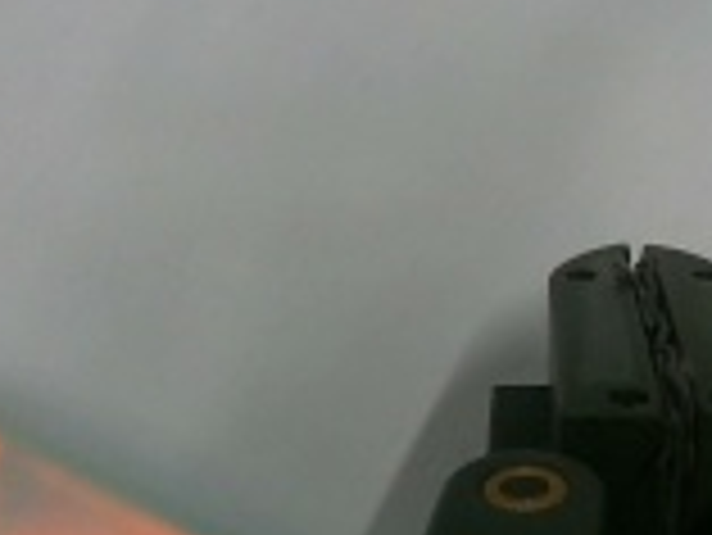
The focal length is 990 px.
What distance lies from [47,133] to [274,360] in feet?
0.143

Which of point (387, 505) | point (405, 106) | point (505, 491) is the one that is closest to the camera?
point (505, 491)

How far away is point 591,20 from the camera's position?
0.430 ft

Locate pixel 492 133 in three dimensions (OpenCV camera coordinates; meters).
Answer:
(0.018, -0.017, 0.126)

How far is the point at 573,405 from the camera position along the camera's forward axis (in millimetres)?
74

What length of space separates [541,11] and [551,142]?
2.1cm

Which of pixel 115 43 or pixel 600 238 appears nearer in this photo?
pixel 600 238

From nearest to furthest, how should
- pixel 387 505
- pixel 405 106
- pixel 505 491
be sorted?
1. pixel 505 491
2. pixel 387 505
3. pixel 405 106

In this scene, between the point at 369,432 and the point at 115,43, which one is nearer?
the point at 369,432

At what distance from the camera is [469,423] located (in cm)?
11.0

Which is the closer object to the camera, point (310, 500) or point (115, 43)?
point (310, 500)

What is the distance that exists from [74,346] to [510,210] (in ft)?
0.174

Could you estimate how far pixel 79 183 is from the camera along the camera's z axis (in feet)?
0.428

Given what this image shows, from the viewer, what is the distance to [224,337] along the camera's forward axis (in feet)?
0.390

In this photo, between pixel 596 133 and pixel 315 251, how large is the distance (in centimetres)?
3.8

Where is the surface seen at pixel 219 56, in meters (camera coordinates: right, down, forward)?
(-0.017, -0.028, 0.136)

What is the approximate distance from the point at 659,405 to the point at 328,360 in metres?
0.050

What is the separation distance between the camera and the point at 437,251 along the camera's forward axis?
0.120m

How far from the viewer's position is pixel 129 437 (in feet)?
0.378

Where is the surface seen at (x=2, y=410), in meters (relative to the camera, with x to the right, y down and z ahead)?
(-0.039, 0.016, 0.119)

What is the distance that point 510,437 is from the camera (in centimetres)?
8.1

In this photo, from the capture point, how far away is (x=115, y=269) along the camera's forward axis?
4.90 inches
